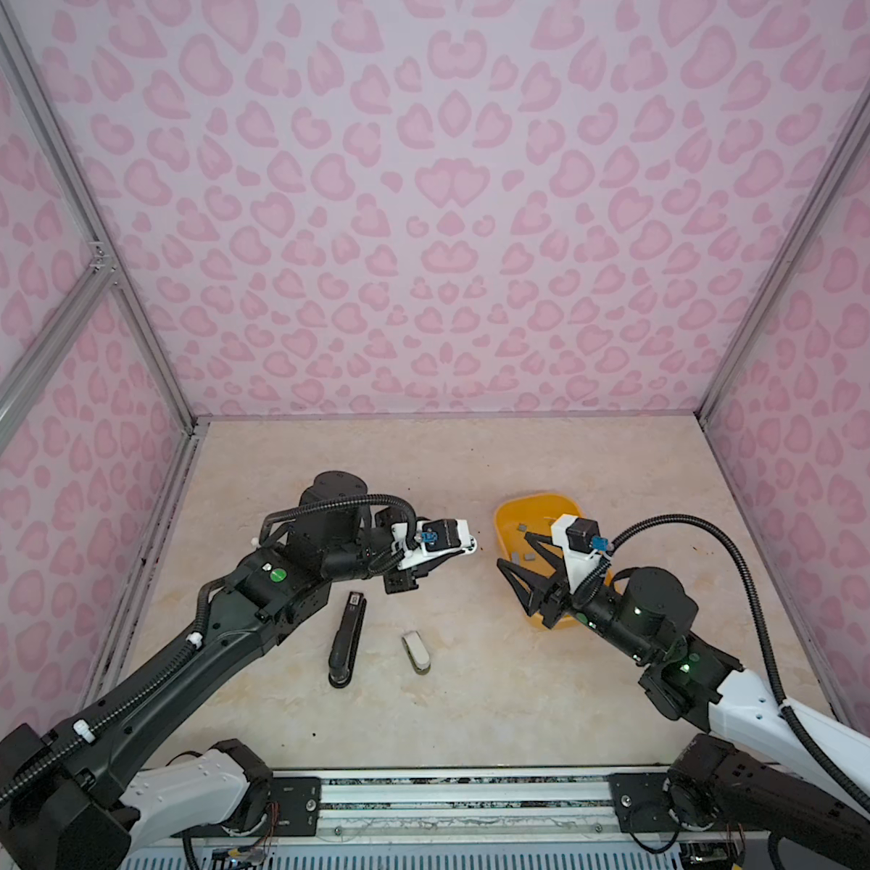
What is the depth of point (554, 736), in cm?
81.1
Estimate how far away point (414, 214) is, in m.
0.934
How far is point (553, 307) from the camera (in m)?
1.069
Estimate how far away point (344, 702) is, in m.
0.842
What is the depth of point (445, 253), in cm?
98.1
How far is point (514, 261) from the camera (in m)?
0.995
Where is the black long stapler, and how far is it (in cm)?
(346, 637), 86.8 cm
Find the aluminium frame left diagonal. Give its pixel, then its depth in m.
(101, 272), 0.915 m
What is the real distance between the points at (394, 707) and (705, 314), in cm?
93.3
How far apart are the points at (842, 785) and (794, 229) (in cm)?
87.8
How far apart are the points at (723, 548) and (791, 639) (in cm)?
48.8
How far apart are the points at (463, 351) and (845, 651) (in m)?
0.855
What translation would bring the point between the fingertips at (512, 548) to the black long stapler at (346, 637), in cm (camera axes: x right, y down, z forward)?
-24.2, 16.3, 13.2
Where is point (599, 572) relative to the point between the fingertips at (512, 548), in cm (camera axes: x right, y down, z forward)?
7.6, 0.7, -12.5
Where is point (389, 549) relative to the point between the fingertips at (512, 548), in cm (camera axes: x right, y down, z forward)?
-16.0, -1.7, -11.9
